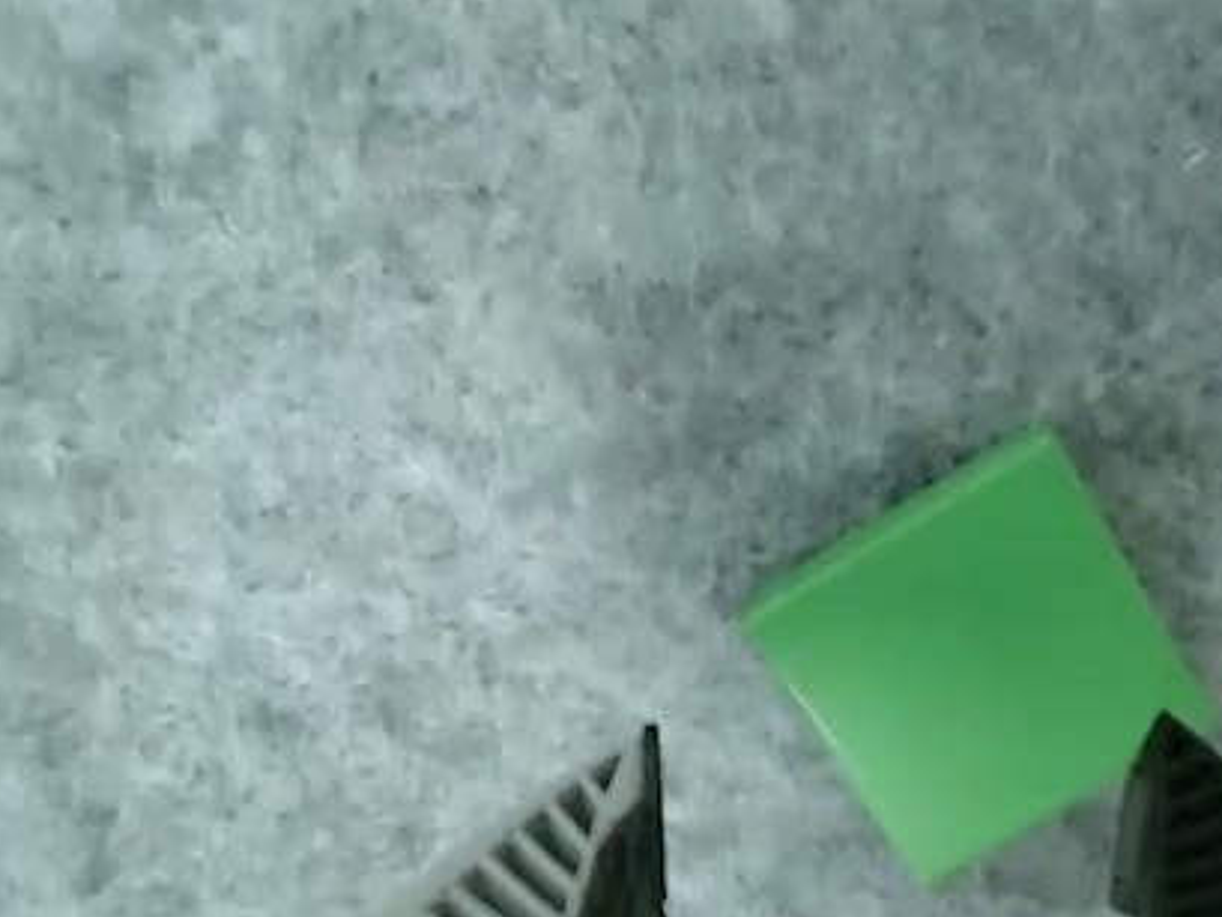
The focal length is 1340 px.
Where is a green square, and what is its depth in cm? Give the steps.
Position in the image: (975, 649)
Edge pixels: (833, 742), (1130, 571)
Span in the image = sqrt((1130 - 833)**2 + (742 - 571)**2) = 343 px
True span ~ 3.4 cm
Depth = focal length * true span / span in the image = 1340 * 3.4 / 343 = 13.3 cm
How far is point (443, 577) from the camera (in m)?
0.14
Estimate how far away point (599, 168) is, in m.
0.13
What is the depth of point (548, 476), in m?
0.14
